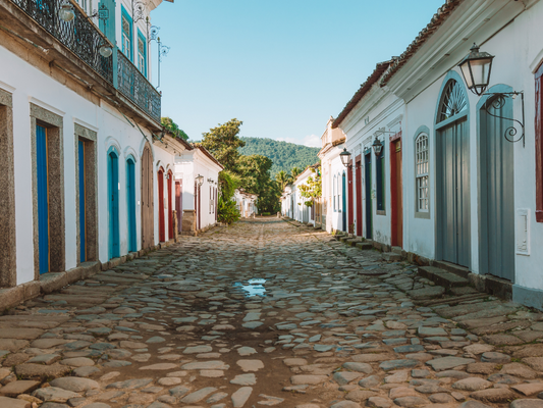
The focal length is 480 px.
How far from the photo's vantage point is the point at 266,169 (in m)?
65.5

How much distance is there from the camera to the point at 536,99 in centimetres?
504

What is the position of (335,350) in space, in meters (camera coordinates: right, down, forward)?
(0.58, 1.33, 4.39)

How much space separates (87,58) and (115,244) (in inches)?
164

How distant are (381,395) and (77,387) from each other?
214cm

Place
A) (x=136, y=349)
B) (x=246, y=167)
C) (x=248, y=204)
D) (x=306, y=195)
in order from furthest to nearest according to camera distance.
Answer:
(x=248, y=204), (x=246, y=167), (x=306, y=195), (x=136, y=349)

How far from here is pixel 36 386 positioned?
11.1ft

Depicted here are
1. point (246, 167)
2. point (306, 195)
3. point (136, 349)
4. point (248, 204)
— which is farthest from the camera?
point (248, 204)

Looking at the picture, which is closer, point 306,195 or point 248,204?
point 306,195

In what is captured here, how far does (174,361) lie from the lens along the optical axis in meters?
4.09

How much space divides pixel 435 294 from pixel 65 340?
4.55 metres

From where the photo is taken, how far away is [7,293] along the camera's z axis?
5649 millimetres

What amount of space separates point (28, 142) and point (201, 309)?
327cm

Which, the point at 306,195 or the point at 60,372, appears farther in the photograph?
the point at 306,195

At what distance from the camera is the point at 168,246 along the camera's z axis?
15.4m

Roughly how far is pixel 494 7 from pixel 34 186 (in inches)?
251

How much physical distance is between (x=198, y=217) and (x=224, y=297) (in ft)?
51.6

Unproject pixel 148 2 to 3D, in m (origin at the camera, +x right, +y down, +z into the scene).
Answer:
(-3.37, -5.49, 13.01)

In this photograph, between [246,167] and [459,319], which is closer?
[459,319]

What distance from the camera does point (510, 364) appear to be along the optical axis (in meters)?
3.65

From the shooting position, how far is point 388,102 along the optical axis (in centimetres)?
1181

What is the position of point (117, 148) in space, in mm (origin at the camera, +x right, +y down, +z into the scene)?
(-3475, -1253, 10753)

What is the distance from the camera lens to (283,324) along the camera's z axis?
5.43m
